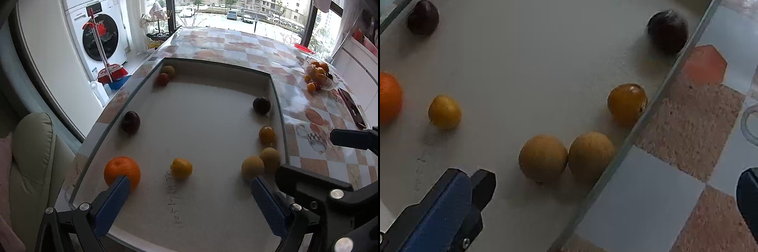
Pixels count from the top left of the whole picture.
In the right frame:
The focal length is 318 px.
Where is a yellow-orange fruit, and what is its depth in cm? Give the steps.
Pixel: (625, 103)
Endpoints: (613, 121), (638, 84)
Span in the image = √((638 − 613)² + (121 − 84)²) = 45 px
Actual span ≈ 2.5 cm
Depth = focal length × actual span / span in the image = 318 × 2.5 / 45 = 17.7 cm
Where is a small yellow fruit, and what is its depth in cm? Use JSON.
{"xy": [445, 111], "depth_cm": 18.3}
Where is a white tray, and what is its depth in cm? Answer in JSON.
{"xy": [533, 18], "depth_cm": 23.4}
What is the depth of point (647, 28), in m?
0.221
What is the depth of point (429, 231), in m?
0.076
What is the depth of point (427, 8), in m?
0.224
